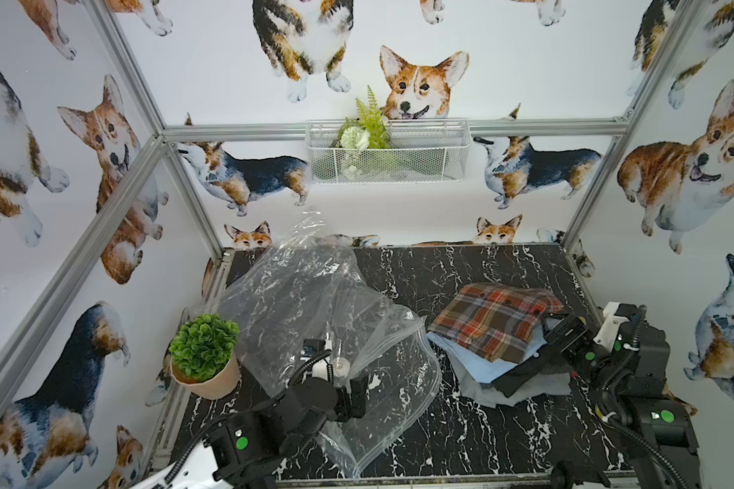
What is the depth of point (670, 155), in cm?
85.4
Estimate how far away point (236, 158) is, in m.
1.016
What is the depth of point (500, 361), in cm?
83.6
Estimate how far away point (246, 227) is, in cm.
120.3
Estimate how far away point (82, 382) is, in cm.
68.4
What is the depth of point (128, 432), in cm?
80.6
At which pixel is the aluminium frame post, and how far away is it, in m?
(676, 24), 0.785 m
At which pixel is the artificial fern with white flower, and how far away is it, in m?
(369, 130), 0.833 m
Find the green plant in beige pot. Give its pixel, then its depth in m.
(204, 362), 0.825 m
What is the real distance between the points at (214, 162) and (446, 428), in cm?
92.5
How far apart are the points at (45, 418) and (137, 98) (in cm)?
69.1
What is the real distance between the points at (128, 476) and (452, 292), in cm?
92.5
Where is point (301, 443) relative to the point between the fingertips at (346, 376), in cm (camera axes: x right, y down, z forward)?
-4.8, 4.8, -18.9
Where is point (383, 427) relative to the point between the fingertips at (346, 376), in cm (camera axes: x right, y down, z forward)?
7.5, 15.6, 14.3
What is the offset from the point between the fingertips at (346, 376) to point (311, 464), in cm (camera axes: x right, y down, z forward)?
-8.6, 21.8, 9.3
